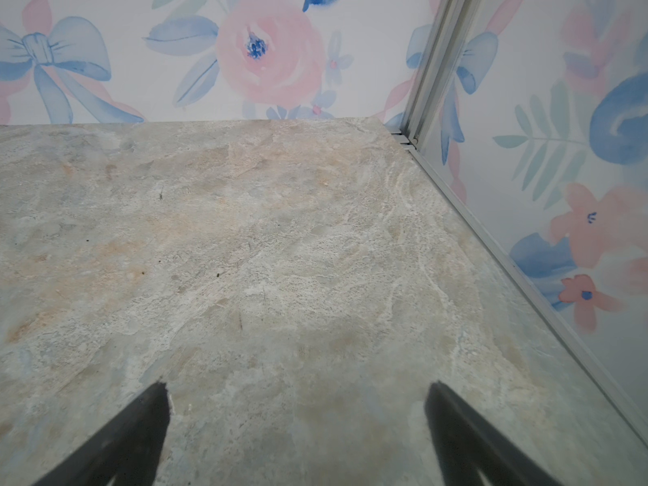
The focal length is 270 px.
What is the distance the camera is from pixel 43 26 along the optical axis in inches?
10.86

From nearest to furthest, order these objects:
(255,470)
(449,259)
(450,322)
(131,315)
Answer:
(255,470), (131,315), (450,322), (449,259)

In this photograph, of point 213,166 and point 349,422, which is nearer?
point 349,422

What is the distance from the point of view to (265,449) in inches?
5.80

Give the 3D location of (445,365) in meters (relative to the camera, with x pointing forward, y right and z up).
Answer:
(0.192, 0.081, -0.078)

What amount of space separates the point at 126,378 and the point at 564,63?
0.424 m

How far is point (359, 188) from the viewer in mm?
312

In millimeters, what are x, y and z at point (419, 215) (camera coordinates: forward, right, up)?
(296, 99, 27)

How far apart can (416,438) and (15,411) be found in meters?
0.229

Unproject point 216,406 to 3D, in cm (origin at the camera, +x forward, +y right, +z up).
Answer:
(15.6, -6.4, -9.0)

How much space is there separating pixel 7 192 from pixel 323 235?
12.26 inches

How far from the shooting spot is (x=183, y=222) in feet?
0.807

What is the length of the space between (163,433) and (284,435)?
0.086 meters

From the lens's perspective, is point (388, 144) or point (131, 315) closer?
point (131, 315)

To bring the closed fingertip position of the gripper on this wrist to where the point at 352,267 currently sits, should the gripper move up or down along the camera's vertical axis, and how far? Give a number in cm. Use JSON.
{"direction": "up", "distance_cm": 3.0}

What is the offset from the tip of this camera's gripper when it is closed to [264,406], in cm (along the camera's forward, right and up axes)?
(6.6, -2.7, -4.1)

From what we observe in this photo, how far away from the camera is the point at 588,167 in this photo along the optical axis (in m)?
0.257

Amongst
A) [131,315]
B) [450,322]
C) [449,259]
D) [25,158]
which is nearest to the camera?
[131,315]

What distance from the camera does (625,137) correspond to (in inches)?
9.19

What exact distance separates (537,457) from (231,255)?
0.769ft

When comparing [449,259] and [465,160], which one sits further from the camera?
[465,160]

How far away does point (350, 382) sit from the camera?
0.176m

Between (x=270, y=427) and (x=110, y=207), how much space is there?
23.7cm

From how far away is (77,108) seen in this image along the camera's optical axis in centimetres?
32.1

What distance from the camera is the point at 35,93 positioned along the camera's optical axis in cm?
30.1

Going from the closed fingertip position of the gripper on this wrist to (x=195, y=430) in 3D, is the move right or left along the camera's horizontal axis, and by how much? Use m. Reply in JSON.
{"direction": "left", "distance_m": 0.063}

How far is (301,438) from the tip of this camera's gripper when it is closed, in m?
0.079
